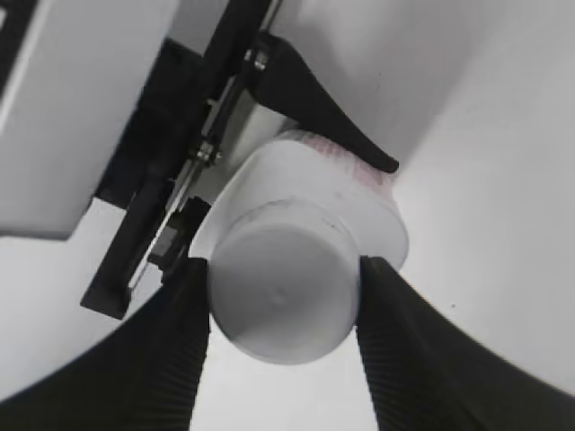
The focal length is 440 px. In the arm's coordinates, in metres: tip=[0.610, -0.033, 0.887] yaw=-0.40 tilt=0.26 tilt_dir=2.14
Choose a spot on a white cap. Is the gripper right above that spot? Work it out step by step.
White cap: pixel (280, 292)
Where the gripper would land: (285, 291)
Error right in the image ≈ 0.002 m
Error up in the image ≈ 0.007 m
Image right, in the arm's axes = (cos(yaw), sin(yaw)) = (cos(-0.40), sin(-0.40)) = (0.921, -0.389)
Image up, in the arm's axes = (-sin(yaw), cos(yaw)) = (0.389, 0.921)
Move = error right × image right + error up × image up = 0.002 × (0.921, -0.389) + 0.007 × (0.389, 0.921) = (0.005, 0.006) m
Goal = tip + move = (0.610, -0.033) + (0.005, 0.006) = (0.615, -0.027) m
Distance to move = √(0.005² + 0.006²) = 0.008 m
Lined up (within 0.02 m)? 0.008 < 0.02, so yes
